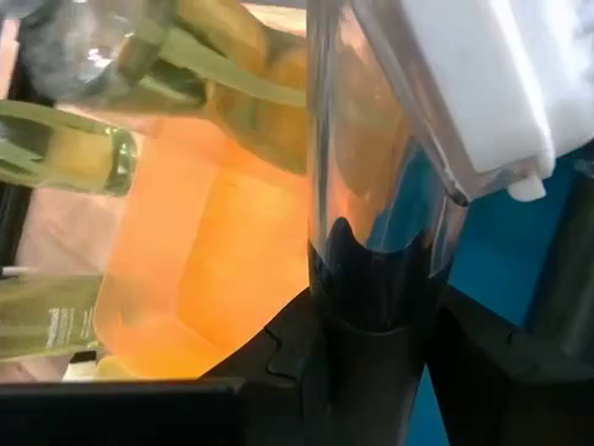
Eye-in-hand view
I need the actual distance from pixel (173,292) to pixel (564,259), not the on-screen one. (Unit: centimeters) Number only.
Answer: 32.8
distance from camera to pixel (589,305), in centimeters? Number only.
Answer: 13.0
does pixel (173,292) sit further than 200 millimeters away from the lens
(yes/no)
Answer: yes
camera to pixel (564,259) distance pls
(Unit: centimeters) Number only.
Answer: 13.5
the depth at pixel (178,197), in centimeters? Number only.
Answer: 38.3
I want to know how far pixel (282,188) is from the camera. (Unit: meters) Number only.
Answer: 0.320
